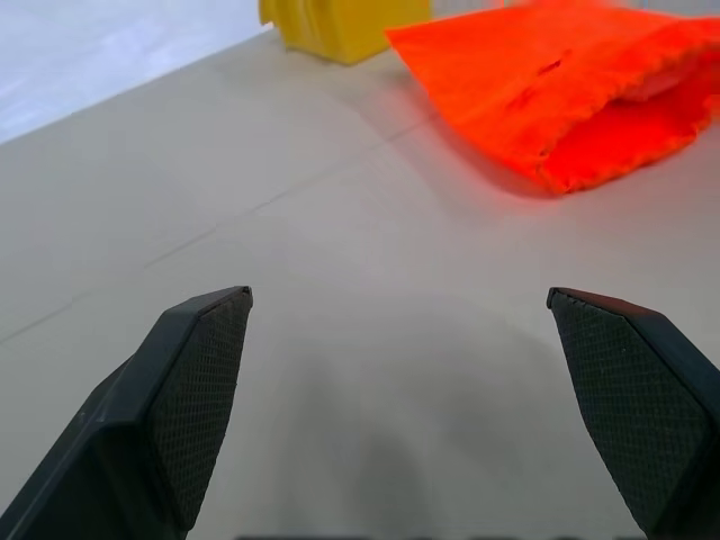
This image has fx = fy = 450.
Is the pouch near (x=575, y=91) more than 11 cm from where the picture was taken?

Yes.

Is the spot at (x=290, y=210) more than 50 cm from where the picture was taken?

No.

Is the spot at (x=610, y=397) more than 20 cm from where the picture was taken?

No.

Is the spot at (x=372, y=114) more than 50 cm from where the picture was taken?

No.

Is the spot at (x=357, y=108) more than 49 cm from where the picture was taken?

No.

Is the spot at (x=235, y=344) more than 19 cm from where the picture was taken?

No.

